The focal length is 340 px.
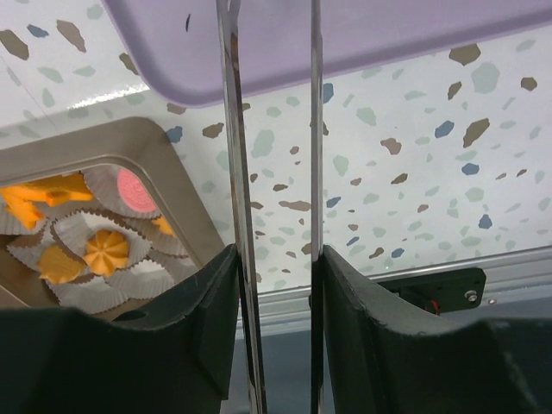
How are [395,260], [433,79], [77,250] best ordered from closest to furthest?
[433,79] → [77,250] → [395,260]

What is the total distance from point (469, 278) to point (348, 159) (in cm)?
21.6

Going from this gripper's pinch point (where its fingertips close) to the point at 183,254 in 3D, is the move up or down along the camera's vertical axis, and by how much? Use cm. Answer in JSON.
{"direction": "down", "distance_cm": 2.3}

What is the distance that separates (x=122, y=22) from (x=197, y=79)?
5.5cm

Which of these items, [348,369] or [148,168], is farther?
[148,168]

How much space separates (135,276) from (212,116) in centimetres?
21.4

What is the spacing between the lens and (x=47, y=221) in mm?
294

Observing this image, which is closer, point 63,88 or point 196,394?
point 196,394

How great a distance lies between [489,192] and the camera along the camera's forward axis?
0.31 metres

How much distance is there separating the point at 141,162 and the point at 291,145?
11.3 cm

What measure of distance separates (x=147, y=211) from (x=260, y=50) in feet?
0.52

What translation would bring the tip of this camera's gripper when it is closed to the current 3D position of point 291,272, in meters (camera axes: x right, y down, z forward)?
(0.011, 0.050, 0.233)

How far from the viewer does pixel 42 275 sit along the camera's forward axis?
32.2 centimetres

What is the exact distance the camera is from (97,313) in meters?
0.37

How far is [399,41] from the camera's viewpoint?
219mm

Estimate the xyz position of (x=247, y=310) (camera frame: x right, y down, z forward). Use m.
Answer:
(-0.013, 0.036, 0.124)

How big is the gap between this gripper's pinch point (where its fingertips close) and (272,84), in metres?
0.14

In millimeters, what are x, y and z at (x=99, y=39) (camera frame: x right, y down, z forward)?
(-120, -113, 219)

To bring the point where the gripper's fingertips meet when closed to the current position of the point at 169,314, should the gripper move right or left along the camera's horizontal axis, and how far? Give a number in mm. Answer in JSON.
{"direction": "left", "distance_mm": 23}

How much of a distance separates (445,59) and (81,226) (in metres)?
0.33

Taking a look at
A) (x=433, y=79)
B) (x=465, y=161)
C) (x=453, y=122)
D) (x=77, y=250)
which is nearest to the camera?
(x=433, y=79)

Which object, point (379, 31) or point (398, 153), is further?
point (398, 153)

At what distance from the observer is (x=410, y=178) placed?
0.30 meters

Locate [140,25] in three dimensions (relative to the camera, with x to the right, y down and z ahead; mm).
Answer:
(-90, -118, 211)

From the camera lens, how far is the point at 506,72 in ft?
0.77

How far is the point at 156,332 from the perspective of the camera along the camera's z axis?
0.05 metres

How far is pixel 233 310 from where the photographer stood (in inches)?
4.66
